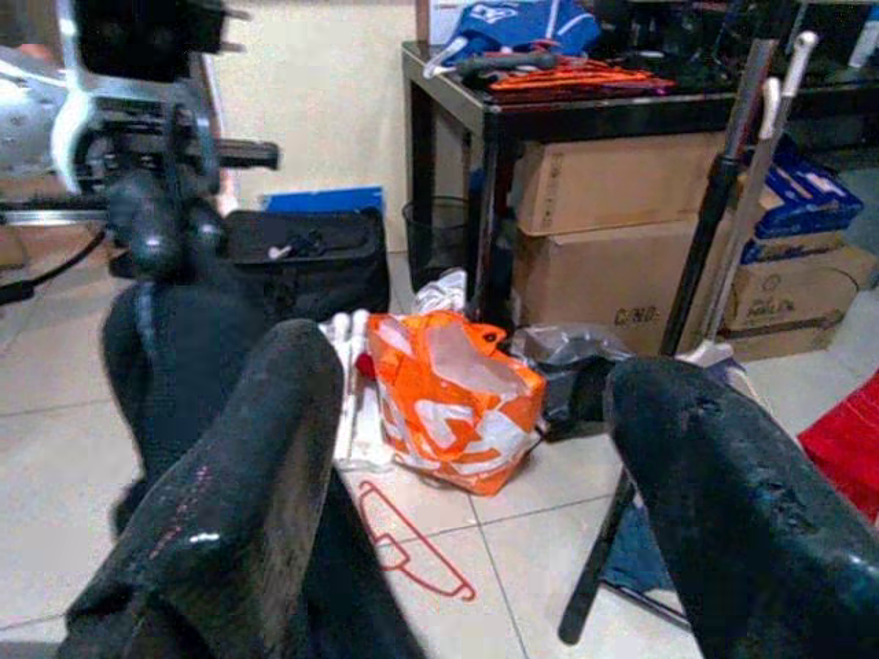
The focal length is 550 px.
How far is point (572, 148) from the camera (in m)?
1.059
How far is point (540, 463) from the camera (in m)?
1.143
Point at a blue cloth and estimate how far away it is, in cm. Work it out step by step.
Location: (492, 26)
Edges: (454, 33), (597, 22)
Apparent span = √((597 - 454)² + (33 - 22)²) = 143 px
Actual span ≈ 31.4 cm
Depth = focal length · actual span / apparent span = 550 · 31.4 / 143 = 120.8 cm
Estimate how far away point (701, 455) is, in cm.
7.3
